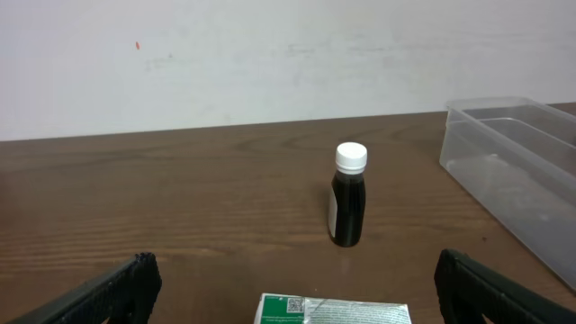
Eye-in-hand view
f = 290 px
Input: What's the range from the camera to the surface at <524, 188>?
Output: 30.4 cm
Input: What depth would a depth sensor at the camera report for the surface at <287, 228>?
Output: 35.0 cm
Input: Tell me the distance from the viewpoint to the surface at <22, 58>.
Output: 50.6 cm
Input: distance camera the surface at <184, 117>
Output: 59.1 cm
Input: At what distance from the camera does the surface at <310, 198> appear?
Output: 39.6 cm
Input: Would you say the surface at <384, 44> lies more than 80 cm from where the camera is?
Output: No
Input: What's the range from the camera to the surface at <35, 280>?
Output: 29.5 cm
